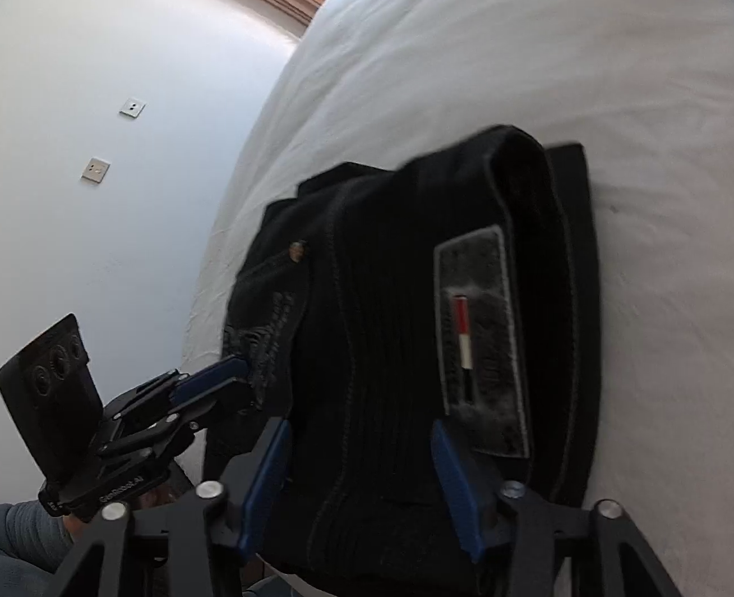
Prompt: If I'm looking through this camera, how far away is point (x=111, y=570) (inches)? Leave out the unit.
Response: 1.6

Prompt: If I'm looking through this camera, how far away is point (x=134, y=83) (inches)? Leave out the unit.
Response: 42.4

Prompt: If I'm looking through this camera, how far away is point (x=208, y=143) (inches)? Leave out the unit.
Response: 52.1

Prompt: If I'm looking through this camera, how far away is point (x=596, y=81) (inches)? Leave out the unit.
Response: 5.6

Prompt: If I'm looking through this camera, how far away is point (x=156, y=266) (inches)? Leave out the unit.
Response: 45.1

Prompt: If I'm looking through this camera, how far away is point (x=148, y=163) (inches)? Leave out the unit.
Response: 44.8

